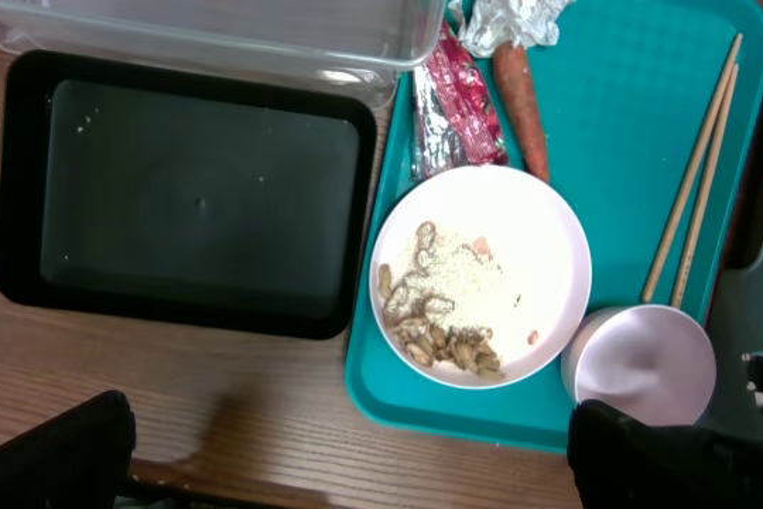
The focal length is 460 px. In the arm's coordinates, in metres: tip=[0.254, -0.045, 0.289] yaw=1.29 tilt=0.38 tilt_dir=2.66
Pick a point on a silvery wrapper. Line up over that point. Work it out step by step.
Silvery wrapper: at (516, 21)
Spot straight below the gripper: (323, 266)
Gap right in the image ≈ 0.146 m
Gap up in the image ≈ 0.192 m
Image right, in the arm's axes = (cos(yaw), sin(yaw)) = (cos(1.29), sin(1.29)) = (0.277, 0.961)
Image up, in the arm's axes = (-sin(yaw), cos(yaw)) = (-0.961, 0.277)
Move = gap right × image right + gap up × image up = 0.146 × (0.277, 0.961) + 0.192 × (-0.961, 0.277) = (-0.144, 0.193) m
Goal = tip + move = (0.254, -0.045) + (-0.144, 0.193) = (0.110, 0.148) m
Distance to move = √((-0.144)² + 0.193²) = 0.241 m
Lined up before moving (within 0.02 m)? 0.241 ≥ 0.02, so no
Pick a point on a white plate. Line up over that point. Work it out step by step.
White plate: at (488, 202)
Spot straight below the gripper: (323, 266)
Gap right in the image ≈ 0.137 m
Gap up in the image ≈ 0.055 m
Image right, in the arm's axes = (cos(yaw), sin(yaw)) = (cos(1.29), sin(1.29)) = (0.277, 0.961)
Image up, in the arm's axes = (-sin(yaw), cos(yaw)) = (-0.961, 0.277)
Move = gap right × image right + gap up × image up = 0.137 × (0.277, 0.961) + 0.055 × (-0.961, 0.277) = (-0.015, 0.147) m
Goal = tip + move = (0.254, -0.045) + (-0.015, 0.147) = (0.239, 0.102) m
Distance to move = √((-0.015)² + 0.147²) = 0.148 m
Lined up before moving (within 0.02 m)? 0.148 ≥ 0.02, so no
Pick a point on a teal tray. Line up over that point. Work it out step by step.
Teal tray: at (626, 78)
Spot straight below the gripper: (323, 266)
Gap right in the image ≈ 0.258 m
Gap up in the image ≈ 0.163 m
Image right, in the arm's axes = (cos(yaw), sin(yaw)) = (cos(1.29), sin(1.29)) = (0.277, 0.961)
Image up, in the arm's axes = (-sin(yaw), cos(yaw)) = (-0.961, 0.277)
Move = gap right × image right + gap up × image up = 0.258 × (0.277, 0.961) + 0.163 × (-0.961, 0.277) = (-0.085, 0.293) m
Goal = tip + move = (0.254, -0.045) + (-0.085, 0.293) = (0.169, 0.248) m
Distance to move = √((-0.085)² + 0.293²) = 0.305 m
Lined up before moving (within 0.02 m)? 0.305 ≥ 0.02, so no
